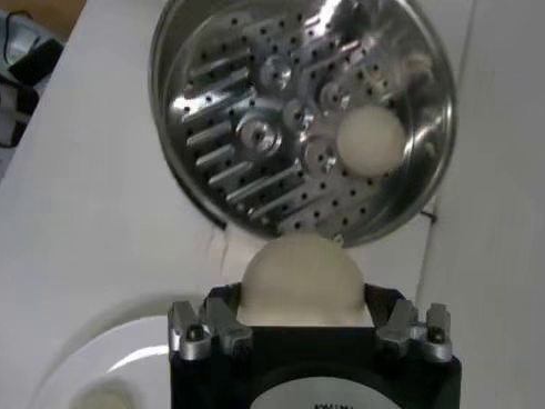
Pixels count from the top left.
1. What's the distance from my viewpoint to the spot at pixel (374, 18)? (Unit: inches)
15.9 in
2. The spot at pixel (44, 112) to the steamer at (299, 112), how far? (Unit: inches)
13.6 in
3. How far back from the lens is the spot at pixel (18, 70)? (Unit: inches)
39.3 in
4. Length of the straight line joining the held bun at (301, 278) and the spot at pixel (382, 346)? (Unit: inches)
3.0 in
